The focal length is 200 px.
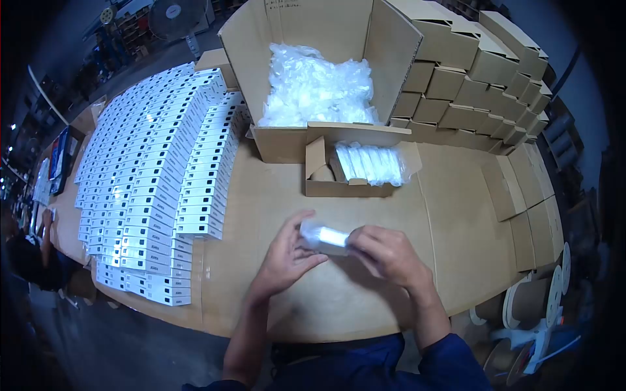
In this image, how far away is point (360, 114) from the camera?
45.2 cm

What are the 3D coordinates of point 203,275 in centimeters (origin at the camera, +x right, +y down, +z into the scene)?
(-25.9, 19.7, 42.1)

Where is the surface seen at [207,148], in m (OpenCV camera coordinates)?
(-0.255, -0.120, 0.454)

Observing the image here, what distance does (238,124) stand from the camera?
532 mm

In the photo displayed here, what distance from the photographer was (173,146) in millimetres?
373

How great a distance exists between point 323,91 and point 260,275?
0.461 meters

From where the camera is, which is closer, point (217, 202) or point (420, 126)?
point (217, 202)

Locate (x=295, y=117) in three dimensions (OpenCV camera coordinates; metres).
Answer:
(-0.030, -0.193, 0.469)

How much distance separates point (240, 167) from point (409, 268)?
18.62 inches

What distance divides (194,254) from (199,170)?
0.704ft

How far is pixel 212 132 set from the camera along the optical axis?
1.553 ft

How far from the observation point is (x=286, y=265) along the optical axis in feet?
1.018

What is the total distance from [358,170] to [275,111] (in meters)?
0.249

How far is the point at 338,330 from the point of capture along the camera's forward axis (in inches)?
14.98

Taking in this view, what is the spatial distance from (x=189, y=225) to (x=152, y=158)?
0.178m

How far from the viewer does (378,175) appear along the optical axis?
418mm

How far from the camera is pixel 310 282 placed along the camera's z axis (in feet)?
1.412

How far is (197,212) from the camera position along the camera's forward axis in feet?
1.292

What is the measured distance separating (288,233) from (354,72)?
439 millimetres
